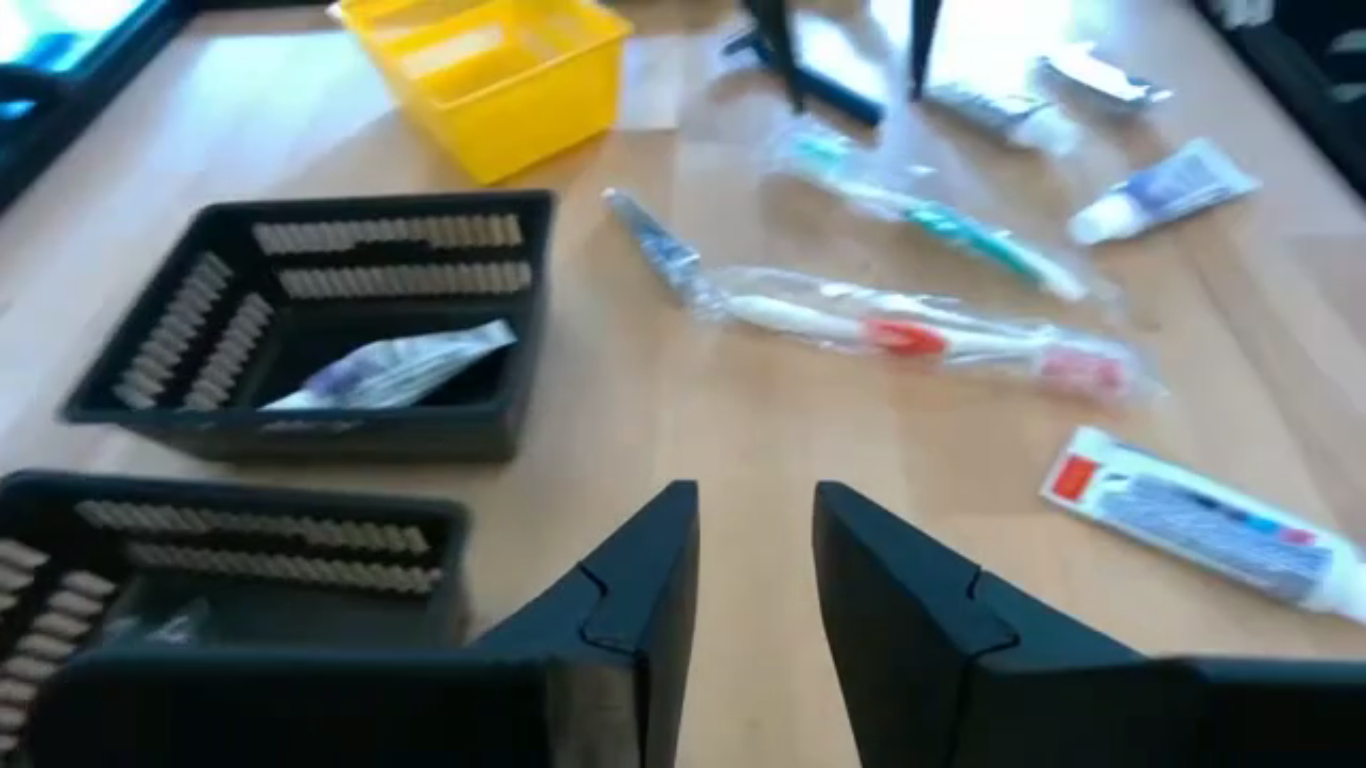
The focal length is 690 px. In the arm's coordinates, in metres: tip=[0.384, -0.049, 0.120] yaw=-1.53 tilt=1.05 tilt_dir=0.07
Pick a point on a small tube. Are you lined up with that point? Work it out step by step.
Small tube: pixel (1117, 487)
Where the gripper would land if lowered vertically: (743, 726)
Error right in the image ≈ 0.132 m
Error up in the image ≈ 0.072 m
Image right, in the arm's axes = (cos(yaw), sin(yaw)) = (cos(-1.53), sin(-1.53)) = (0.041, -0.999)
Image up, in the arm's axes = (-sin(yaw), cos(yaw)) = (0.999, 0.041)
Move = error right × image right + error up × image up = 0.132 × (0.041, -0.999) + 0.072 × (0.999, 0.041) = (0.077, -0.129) m
Goal = tip + move = (0.384, -0.049) + (0.077, -0.129) = (0.461, -0.178) m
Length of the move = √(0.077² + (-0.129)²) = 0.150 m
Lined up (within 0.02 m)? 0.150 ≥ 0.02, so no
